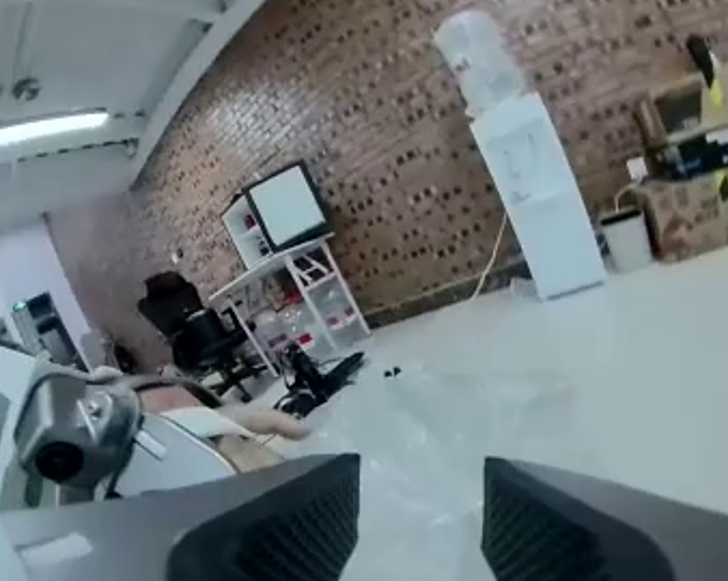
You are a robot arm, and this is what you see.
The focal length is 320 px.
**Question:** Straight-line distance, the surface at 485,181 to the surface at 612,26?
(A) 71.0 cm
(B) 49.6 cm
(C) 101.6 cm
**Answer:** C

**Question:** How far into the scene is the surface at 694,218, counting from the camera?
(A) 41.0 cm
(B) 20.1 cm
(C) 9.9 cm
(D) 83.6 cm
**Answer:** D

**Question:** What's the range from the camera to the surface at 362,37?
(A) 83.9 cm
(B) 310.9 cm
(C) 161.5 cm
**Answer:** C

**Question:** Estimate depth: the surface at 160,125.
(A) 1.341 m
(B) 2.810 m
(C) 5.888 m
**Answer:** B

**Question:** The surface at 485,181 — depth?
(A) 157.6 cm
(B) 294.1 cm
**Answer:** A

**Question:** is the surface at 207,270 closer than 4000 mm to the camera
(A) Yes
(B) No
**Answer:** A

